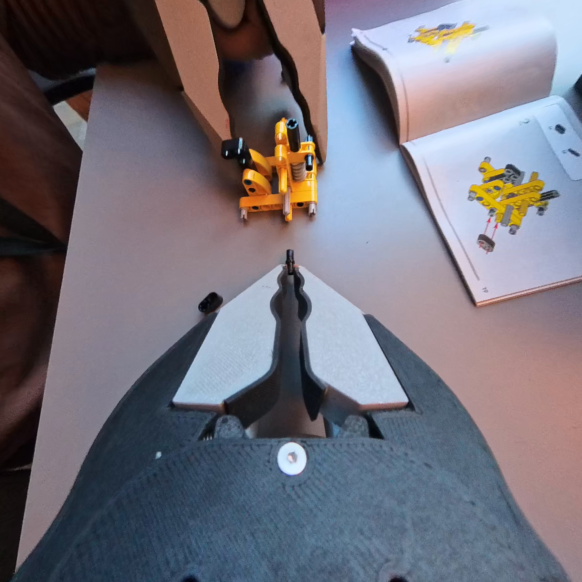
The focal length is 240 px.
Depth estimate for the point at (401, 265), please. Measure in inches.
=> The depth is 6.0 inches.
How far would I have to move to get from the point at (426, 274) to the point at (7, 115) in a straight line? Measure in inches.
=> I get 12.5 inches.
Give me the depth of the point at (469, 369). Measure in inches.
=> That's 5.1 inches.
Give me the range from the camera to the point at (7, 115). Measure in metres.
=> Looks like 0.181 metres.
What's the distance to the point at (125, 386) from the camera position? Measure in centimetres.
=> It's about 15.7 centimetres away.
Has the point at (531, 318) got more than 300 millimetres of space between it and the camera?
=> Nope
